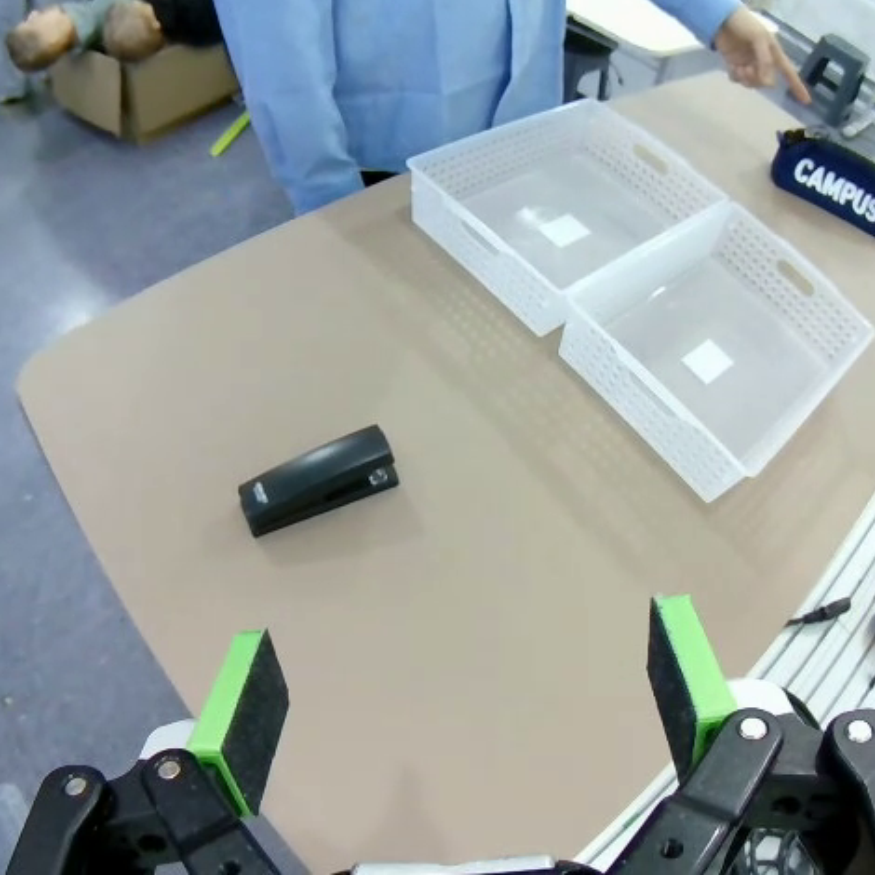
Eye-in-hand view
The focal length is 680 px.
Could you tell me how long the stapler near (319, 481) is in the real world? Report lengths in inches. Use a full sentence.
The physical length of the stapler near (319, 481) comes to roughly 4.5 in.
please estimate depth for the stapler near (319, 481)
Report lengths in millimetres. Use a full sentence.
Along the camera's viewing axis, the stapler near (319, 481) is 476 mm out.
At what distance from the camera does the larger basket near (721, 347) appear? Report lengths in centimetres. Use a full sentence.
From the viewpoint of this photo, the larger basket near (721, 347) is 63.8 cm away.
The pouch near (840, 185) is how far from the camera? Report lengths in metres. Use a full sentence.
Along the camera's viewing axis, the pouch near (840, 185) is 0.776 m out.
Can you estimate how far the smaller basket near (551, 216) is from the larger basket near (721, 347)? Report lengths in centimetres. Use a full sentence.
The segment joining the larger basket near (721, 347) and the smaller basket near (551, 216) has a length of 23.2 cm.
